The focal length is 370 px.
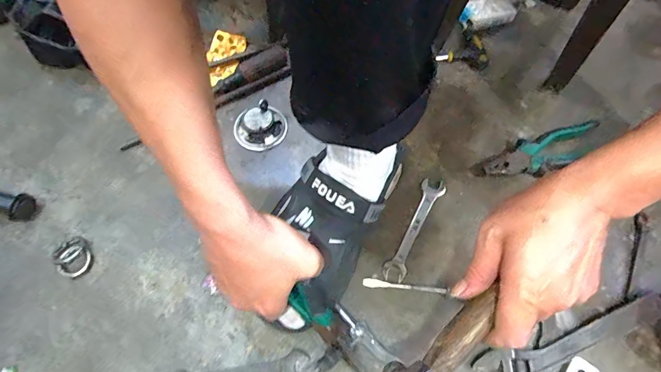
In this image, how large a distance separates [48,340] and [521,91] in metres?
0.790

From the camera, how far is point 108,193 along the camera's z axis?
0.474m

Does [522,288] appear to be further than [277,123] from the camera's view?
No

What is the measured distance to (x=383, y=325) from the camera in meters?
0.415

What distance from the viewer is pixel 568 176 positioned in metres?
0.269

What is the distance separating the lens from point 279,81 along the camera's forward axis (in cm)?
55.9

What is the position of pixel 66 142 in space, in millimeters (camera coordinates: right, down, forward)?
(-362, -59, 505)

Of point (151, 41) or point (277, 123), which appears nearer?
point (151, 41)

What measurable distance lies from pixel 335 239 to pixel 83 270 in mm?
298

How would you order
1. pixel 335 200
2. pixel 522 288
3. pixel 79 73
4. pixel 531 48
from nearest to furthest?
pixel 522 288
pixel 335 200
pixel 79 73
pixel 531 48

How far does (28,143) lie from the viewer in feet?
1.654

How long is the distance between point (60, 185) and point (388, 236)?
426 mm

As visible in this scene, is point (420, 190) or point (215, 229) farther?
point (420, 190)

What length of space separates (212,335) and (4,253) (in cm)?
26.9

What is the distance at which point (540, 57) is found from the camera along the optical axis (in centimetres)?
66.1

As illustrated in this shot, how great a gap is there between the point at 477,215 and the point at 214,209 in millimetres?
341

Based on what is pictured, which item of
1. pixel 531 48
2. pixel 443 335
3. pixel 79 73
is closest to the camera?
pixel 443 335

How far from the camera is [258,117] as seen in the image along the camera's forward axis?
1.662 feet

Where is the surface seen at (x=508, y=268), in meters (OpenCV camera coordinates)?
(0.131, 0.061, 0.270)

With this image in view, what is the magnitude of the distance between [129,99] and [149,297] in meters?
0.266

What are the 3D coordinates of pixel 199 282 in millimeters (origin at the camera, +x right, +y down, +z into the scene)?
(-153, 113, 429)

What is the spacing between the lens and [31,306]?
40.6 centimetres

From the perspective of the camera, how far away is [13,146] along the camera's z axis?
1.639ft
